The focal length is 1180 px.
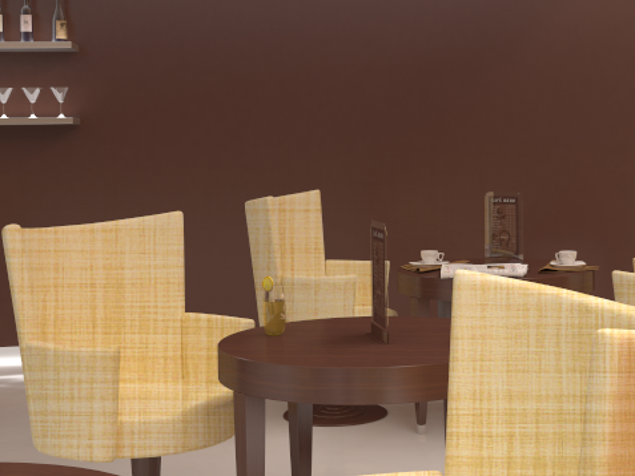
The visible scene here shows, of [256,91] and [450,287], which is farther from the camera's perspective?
[256,91]

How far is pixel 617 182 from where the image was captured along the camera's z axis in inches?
252

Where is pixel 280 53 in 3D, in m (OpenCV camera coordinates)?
(-0.21, -1.07, 6.83)

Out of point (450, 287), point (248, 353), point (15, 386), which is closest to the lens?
point (248, 353)

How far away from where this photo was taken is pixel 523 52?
6.51m

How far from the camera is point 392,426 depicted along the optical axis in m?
5.22

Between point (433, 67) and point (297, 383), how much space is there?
3.94m

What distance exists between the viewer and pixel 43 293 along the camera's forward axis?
3797mm

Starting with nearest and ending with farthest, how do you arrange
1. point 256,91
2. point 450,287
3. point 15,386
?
point 450,287 → point 15,386 → point 256,91

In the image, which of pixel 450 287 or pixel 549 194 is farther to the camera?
pixel 549 194

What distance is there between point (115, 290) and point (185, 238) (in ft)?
9.72

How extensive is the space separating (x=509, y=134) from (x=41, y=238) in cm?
342

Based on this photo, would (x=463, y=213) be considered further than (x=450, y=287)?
Yes

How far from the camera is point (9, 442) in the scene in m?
5.17

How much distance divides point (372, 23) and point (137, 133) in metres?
1.50

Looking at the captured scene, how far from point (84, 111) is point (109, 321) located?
317 cm

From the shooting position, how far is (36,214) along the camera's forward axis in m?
6.97

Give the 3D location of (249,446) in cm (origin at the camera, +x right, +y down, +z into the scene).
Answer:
(-17, 54, 317)

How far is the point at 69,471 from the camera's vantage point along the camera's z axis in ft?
6.92

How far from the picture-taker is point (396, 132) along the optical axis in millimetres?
6739

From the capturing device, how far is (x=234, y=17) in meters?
6.85

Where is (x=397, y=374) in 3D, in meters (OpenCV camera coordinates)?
(0.20, 0.34, 2.97)

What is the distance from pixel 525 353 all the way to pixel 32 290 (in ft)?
7.04
